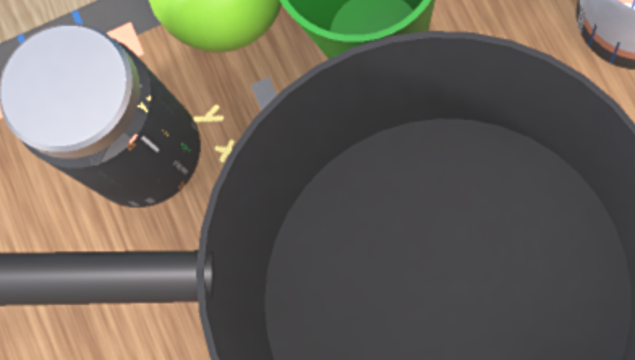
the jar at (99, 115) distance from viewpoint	447 millimetres
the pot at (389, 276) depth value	522 millimetres
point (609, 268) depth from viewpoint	506 millimetres
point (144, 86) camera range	467 millimetres
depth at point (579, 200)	517 millimetres
